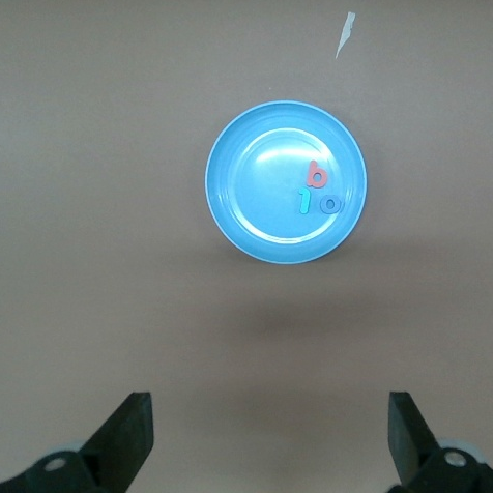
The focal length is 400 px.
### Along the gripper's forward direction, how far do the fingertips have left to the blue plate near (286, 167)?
35.7 centimeters.

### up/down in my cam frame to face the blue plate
Up.

